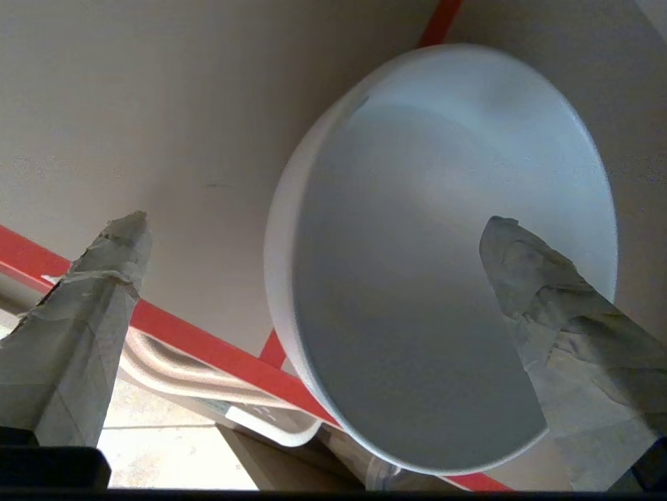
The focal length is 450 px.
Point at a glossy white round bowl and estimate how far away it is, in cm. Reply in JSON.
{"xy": [451, 145], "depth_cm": 15.1}
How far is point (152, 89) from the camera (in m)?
0.144
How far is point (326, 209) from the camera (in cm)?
15.2
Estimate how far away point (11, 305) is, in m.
0.477
